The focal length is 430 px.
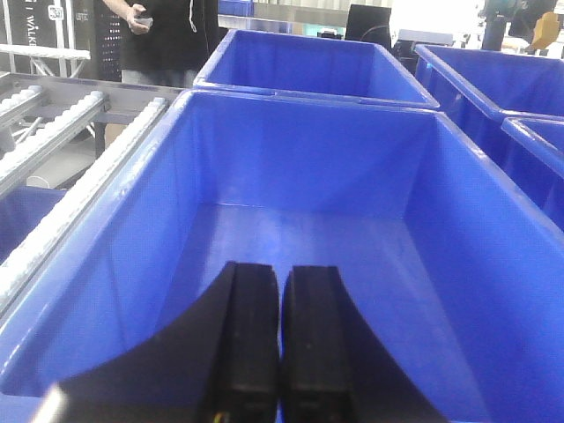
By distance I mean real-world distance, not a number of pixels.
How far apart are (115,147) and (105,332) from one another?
1.771 feet

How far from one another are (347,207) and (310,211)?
0.054 meters

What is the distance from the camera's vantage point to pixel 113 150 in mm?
769

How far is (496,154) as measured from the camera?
0.600 metres

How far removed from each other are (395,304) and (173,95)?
75.7 cm

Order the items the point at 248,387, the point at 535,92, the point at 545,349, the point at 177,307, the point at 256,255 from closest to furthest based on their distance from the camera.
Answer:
the point at 248,387 < the point at 545,349 < the point at 177,307 < the point at 256,255 < the point at 535,92

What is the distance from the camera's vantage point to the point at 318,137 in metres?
0.585

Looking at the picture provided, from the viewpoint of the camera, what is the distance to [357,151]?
1.942 feet

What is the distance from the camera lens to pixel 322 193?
62.1cm

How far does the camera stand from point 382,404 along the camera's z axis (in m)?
0.066

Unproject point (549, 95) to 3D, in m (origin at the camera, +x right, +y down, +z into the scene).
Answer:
(0.629, -0.217, 0.987)

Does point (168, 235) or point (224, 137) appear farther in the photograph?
point (224, 137)

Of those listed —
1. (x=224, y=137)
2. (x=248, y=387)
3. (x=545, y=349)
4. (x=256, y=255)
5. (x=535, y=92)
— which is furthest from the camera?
(x=535, y=92)

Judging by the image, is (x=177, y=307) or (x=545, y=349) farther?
(x=177, y=307)

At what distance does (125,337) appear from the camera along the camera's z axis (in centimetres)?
34.1

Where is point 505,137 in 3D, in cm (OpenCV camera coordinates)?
(31.1, -7.2, 58.0)

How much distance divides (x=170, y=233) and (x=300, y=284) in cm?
38.6

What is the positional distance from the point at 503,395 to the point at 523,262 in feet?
0.365

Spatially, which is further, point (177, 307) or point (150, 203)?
point (177, 307)

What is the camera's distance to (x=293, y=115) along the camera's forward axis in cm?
57.3

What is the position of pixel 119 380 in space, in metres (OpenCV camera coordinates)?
(-0.022, 0.028, 0.064)

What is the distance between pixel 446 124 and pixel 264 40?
0.557 m

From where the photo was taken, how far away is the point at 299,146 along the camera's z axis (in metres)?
0.591
